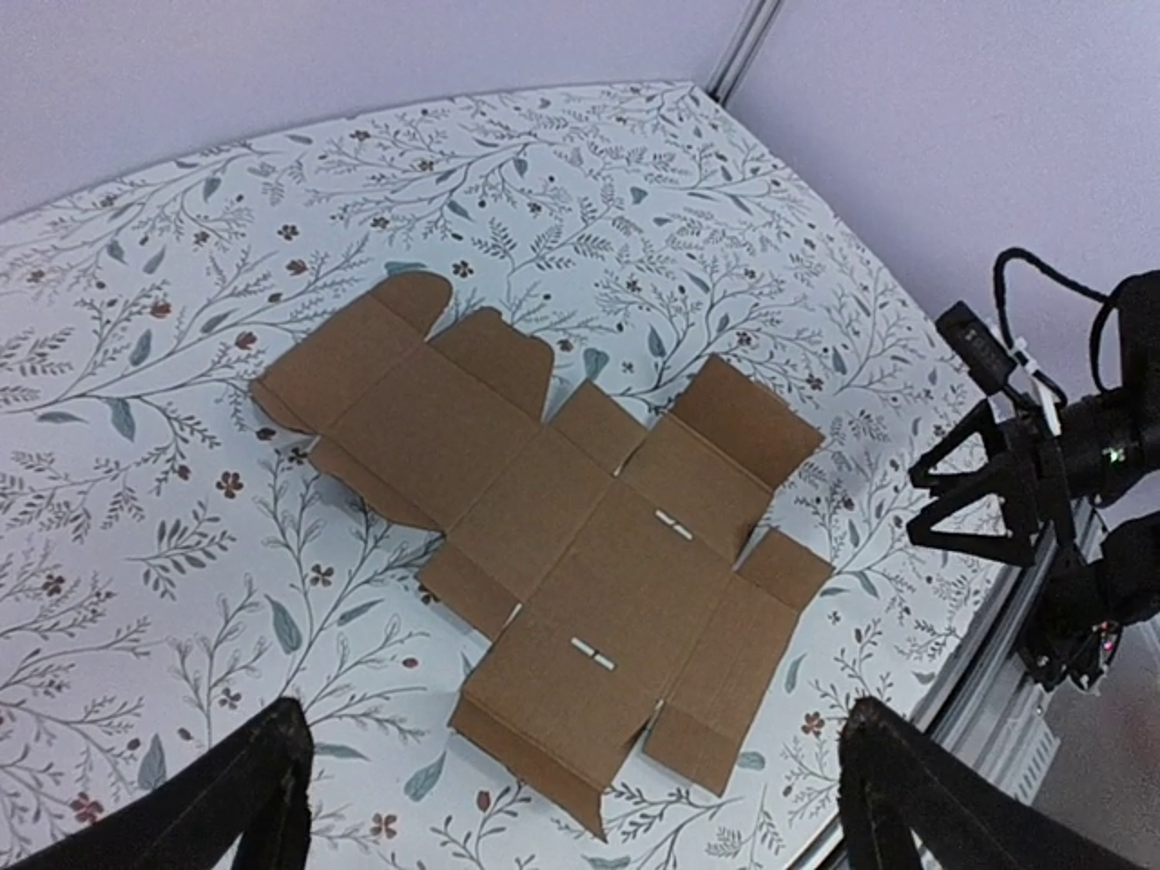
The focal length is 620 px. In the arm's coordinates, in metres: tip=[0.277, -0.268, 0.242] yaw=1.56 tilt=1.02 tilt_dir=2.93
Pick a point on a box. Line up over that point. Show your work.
Box: pixel (599, 530)
Spot straight below the gripper: (432, 756)
Gap right in the image ≈ 0.092 m
Gap up in the image ≈ 0.143 m
Image right, in the arm's axes = (cos(yaw), sin(yaw)) = (cos(1.56), sin(1.56)) = (0.011, 1.000)
Image up, in the arm's axes = (-sin(yaw), cos(yaw)) = (-1.000, 0.011)
Move = gap right × image right + gap up × image up = 0.092 × (0.011, 1.000) + 0.143 × (-1.000, 0.011) = (-0.142, 0.094) m
Target = tip + move = (0.277, -0.268) + (-0.142, 0.094) = (0.135, -0.174) m
Distance to move = √((-0.142)² + 0.094²) = 0.170 m
Already lined up (within 0.02 m)? 0.170 ≥ 0.02, so no
